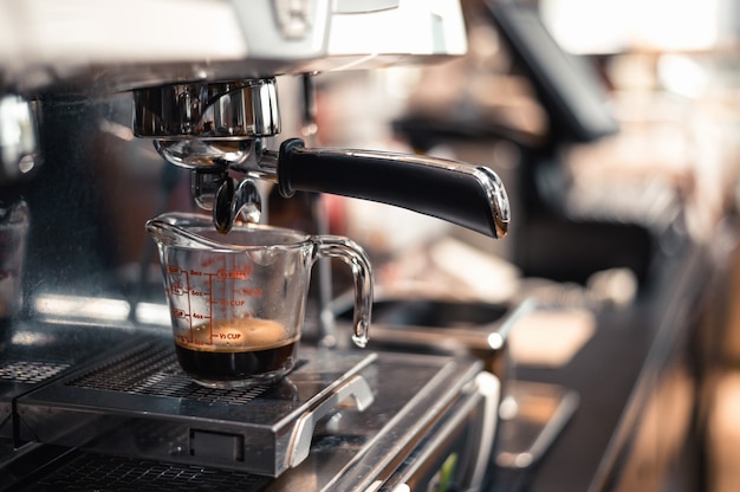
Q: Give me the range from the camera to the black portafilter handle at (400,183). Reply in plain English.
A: Along the camera's viewing axis, the black portafilter handle at (400,183) is 0.739 m out.
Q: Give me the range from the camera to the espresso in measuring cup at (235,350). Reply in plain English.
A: Along the camera's viewing axis, the espresso in measuring cup at (235,350) is 0.775 m out.
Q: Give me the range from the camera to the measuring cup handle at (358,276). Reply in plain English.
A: Along the camera's viewing axis, the measuring cup handle at (358,276) is 0.807 m out.
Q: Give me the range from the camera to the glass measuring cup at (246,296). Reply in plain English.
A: Along the camera's viewing axis, the glass measuring cup at (246,296) is 0.779 m out.
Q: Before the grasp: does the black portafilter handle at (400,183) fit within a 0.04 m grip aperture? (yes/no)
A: Yes
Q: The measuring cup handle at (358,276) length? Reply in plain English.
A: Physically, the measuring cup handle at (358,276) is about 0.061 m in length.
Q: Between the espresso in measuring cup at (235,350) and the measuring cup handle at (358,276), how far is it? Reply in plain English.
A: The vector from the measuring cup handle at (358,276) to the espresso in measuring cup at (235,350) has a length of 0.082 m.
